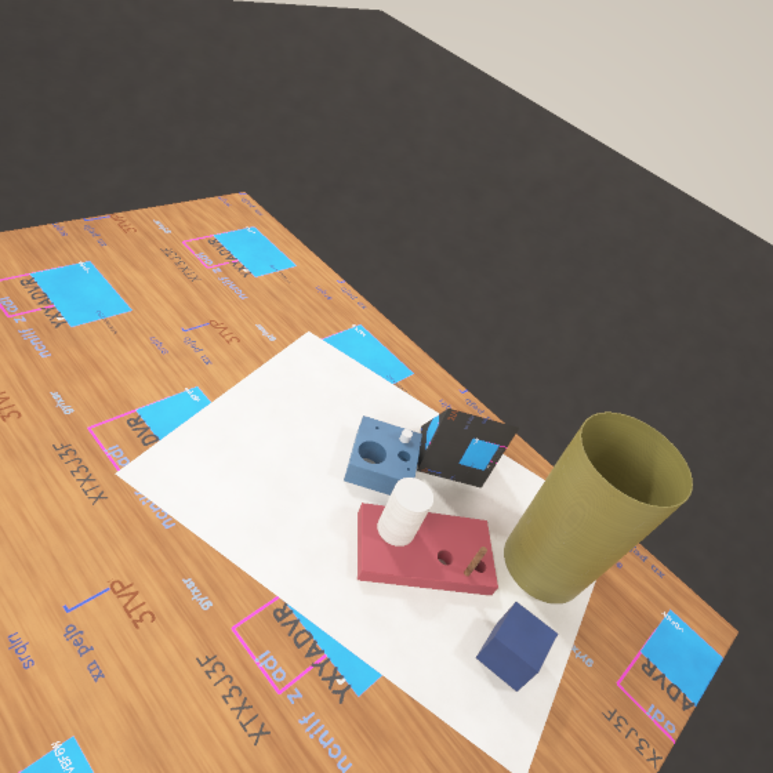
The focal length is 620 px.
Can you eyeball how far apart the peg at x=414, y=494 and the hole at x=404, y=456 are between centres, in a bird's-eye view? 9.6 cm
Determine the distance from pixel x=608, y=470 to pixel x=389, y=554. 25.9 cm
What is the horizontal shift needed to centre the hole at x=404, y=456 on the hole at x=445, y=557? 13.1 cm
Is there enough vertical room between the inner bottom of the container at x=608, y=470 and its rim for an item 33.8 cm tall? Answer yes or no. no
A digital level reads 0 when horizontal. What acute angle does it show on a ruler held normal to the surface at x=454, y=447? 0°
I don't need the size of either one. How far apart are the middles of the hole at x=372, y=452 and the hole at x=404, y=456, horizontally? 4.0 cm
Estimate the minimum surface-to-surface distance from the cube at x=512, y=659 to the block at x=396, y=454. 17.1 cm
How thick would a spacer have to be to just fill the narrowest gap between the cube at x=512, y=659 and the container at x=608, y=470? 5.4 cm
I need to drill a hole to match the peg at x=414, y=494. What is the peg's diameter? 4.3 cm
